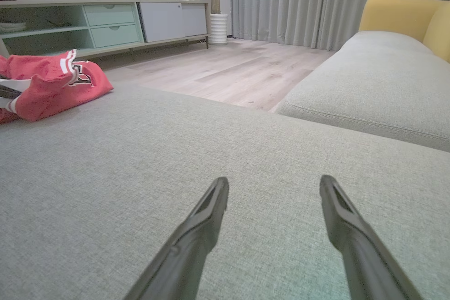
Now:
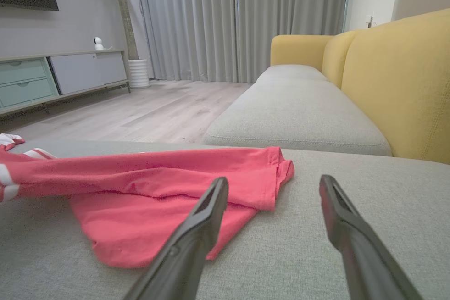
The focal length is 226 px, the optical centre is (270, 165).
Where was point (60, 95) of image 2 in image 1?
[145, 43]
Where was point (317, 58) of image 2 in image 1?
[419, 27]
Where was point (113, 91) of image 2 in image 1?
[193, 45]
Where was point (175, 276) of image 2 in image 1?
on the gripper
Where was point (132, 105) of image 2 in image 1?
[207, 61]
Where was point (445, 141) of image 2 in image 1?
out of view
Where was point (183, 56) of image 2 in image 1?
[263, 14]
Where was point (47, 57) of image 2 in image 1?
[137, 2]
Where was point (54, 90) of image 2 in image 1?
[141, 37]
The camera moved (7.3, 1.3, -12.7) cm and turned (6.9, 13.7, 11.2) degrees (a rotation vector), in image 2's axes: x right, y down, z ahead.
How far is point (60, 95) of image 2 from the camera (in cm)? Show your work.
Same point in image 1: (145, 43)
Lens distortion: too large to triangulate
Depth ≈ 192.3 cm
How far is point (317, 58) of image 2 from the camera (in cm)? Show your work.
Same point in image 1: (419, 27)
Lens distortion: too large to triangulate
Depth ≈ 258.0 cm
